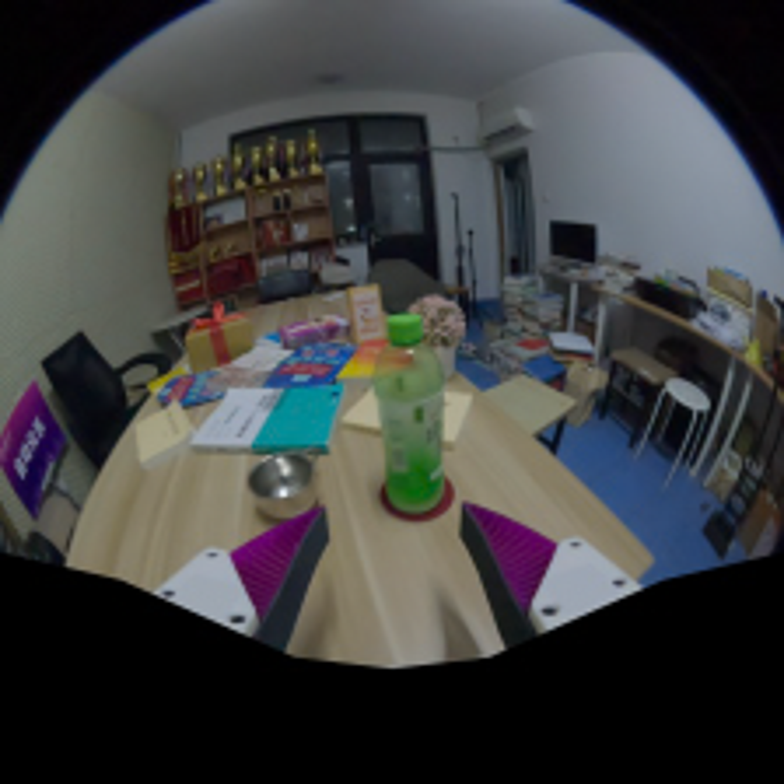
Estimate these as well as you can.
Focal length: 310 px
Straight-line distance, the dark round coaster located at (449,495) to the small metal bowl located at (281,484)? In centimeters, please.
roughly 20.3 cm
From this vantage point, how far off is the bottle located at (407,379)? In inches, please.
roughly 9.6 in
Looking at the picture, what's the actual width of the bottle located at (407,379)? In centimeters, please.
roughly 5.1 cm
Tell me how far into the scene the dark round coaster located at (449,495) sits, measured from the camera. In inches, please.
roughly 13.7 in
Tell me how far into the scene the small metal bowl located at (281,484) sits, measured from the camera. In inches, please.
roughly 13.4 in
